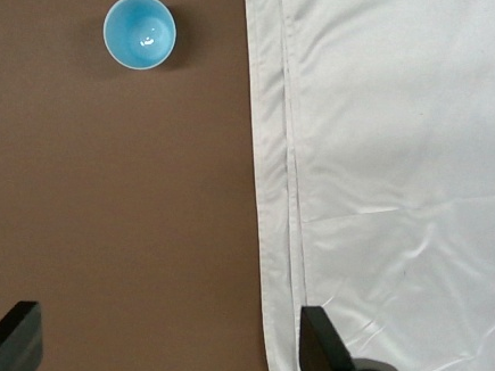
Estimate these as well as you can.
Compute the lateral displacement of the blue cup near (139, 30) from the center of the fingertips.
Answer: That's 0.063m to the left.
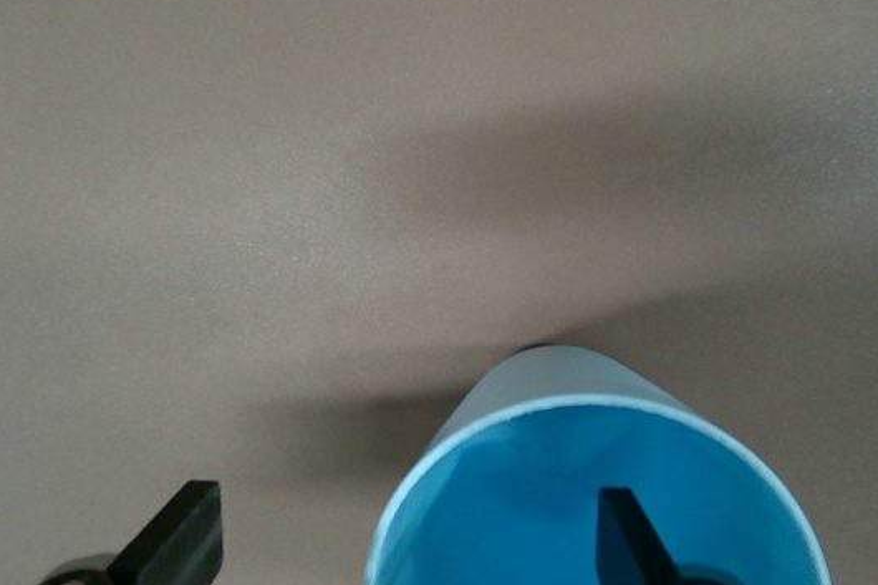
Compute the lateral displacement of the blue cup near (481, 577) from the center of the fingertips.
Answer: That's 0.018m to the right.
